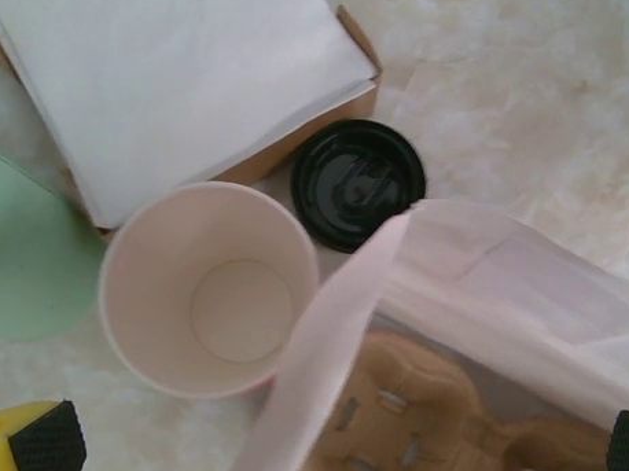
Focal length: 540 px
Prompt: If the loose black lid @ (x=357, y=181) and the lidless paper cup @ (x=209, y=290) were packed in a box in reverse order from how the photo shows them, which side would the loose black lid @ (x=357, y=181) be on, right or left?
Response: left

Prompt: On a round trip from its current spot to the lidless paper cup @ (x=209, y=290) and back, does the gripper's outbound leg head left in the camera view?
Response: yes

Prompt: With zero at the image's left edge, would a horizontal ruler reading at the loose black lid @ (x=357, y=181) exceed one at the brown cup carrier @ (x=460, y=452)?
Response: no

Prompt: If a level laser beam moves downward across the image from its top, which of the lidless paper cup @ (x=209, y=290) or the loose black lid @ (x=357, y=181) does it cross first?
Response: the loose black lid

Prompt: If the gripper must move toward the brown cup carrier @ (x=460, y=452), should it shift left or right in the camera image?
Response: right

